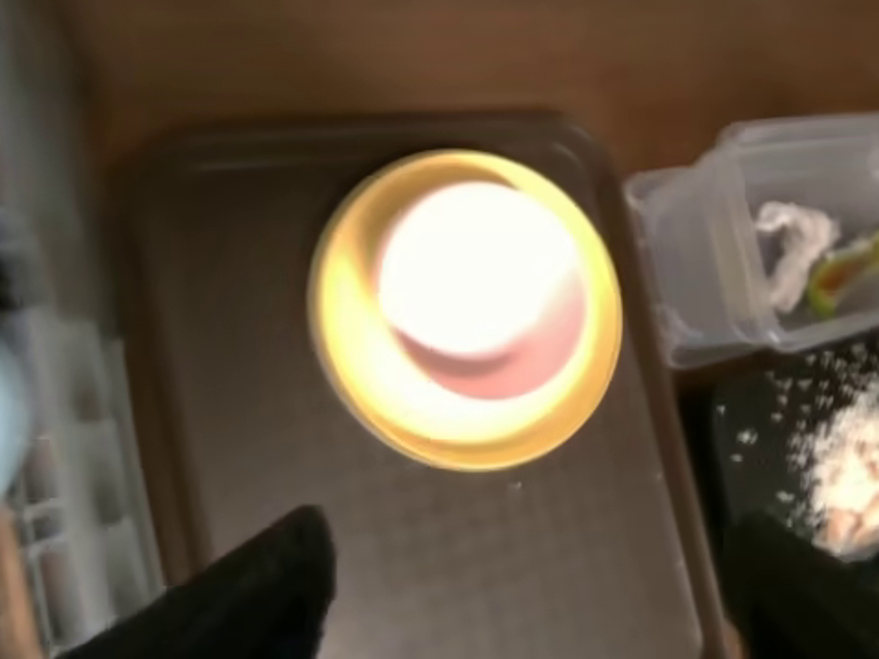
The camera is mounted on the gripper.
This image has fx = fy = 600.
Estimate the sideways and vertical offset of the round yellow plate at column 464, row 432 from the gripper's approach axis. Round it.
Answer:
Aligning the claw with the round yellow plate at column 464, row 432 in the end effector's frame takes 3cm to the left and 13cm down.
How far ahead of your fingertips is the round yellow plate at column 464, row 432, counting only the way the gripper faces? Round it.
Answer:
The forward offset of the round yellow plate from the gripper's fingertips along the tool axis is 21cm.
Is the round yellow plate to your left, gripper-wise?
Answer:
yes
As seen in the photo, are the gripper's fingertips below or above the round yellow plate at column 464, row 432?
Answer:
In the photo, the gripper's fingertips are below the round yellow plate at column 464, row 432.
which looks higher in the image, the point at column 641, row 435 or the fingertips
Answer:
In the image, the point at column 641, row 435 appears higher than the fingertips.
